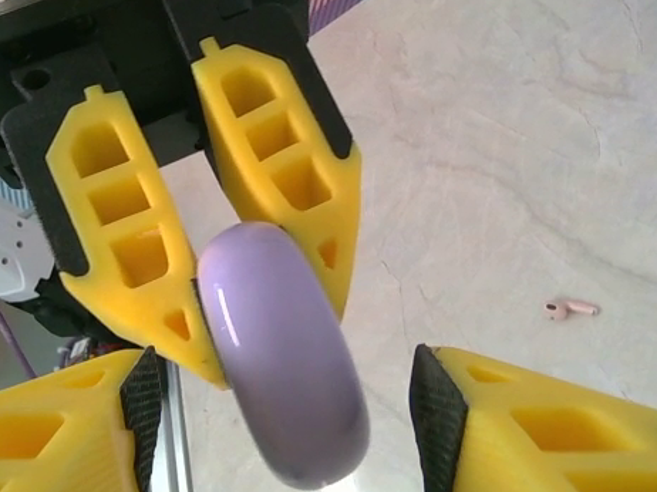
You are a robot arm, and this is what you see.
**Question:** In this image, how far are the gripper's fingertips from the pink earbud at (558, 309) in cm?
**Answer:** 34.8

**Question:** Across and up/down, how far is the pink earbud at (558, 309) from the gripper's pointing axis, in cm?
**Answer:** right: 19.0 / down: 18.0

